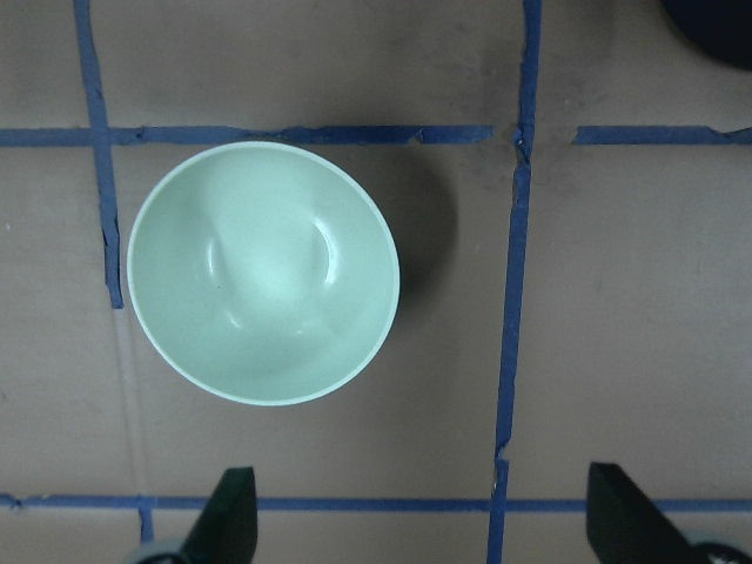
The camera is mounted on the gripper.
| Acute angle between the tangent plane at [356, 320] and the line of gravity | 31 deg |
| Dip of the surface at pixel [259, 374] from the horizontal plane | 65 deg |
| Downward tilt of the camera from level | 75 deg |
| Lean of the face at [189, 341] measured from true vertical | 22 deg |
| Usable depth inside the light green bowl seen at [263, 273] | 2.0 inches |
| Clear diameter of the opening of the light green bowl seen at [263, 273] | 5.0 inches |
